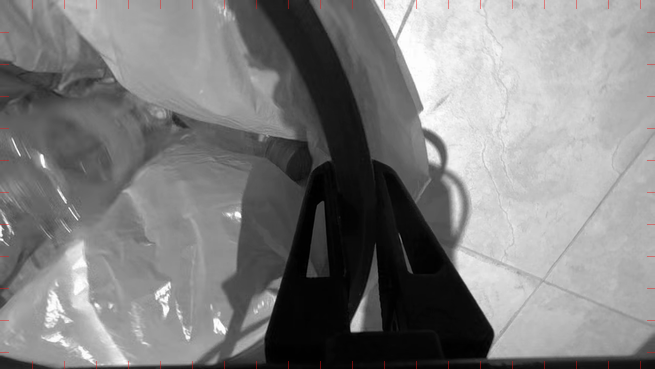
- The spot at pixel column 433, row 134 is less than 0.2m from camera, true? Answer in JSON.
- {"value": false}
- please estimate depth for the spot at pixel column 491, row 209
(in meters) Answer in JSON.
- {"value_m": 0.408}
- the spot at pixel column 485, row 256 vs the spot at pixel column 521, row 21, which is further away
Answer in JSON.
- {"value": "spot at pixel column 485, row 256"}
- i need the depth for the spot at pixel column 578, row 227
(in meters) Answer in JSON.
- {"value_m": 0.404}
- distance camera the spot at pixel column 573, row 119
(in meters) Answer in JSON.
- {"value_m": 0.362}
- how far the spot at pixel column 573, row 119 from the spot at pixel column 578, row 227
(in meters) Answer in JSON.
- {"value_m": 0.137}
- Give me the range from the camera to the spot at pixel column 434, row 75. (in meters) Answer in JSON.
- {"value_m": 0.360}
